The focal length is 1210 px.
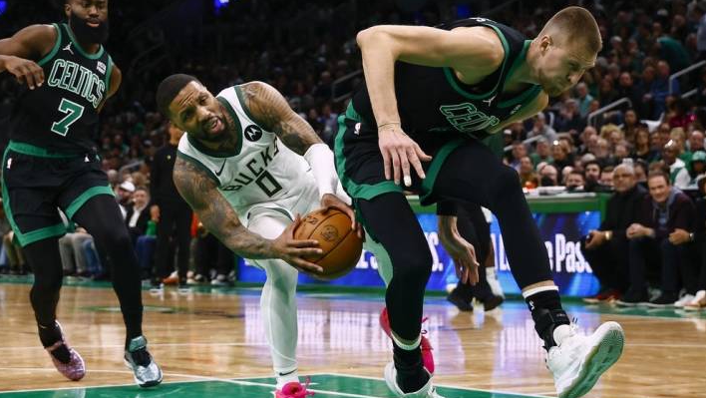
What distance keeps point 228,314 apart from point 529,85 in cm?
666

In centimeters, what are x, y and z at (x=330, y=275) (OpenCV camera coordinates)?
(-9, 30, 475)

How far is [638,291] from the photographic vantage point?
11450 mm

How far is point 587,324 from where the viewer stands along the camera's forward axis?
939 centimetres

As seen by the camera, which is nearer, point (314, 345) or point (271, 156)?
point (271, 156)

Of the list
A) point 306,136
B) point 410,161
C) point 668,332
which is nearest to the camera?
point 410,161

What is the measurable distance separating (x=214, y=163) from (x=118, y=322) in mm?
5182

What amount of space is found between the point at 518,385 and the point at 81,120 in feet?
8.80

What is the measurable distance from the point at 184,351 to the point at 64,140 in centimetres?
192

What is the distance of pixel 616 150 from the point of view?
13400mm

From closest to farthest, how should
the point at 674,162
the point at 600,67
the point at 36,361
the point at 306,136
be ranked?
the point at 306,136 < the point at 36,361 < the point at 674,162 < the point at 600,67

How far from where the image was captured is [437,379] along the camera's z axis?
630 centimetres

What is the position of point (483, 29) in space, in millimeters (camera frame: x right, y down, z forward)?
(475, -619, 4436)

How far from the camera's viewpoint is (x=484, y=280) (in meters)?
10.9

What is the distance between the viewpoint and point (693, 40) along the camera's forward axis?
1649 cm

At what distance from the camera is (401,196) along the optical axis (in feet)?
15.1

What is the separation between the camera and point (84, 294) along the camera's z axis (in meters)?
14.2

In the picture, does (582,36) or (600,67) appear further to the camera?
(600,67)

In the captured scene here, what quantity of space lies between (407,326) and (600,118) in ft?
38.5

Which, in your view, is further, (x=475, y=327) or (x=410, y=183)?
(x=475, y=327)

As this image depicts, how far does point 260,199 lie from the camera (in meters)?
5.44

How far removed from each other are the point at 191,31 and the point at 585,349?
28809mm

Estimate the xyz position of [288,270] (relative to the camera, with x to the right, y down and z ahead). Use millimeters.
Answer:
(-273, 304, 5138)
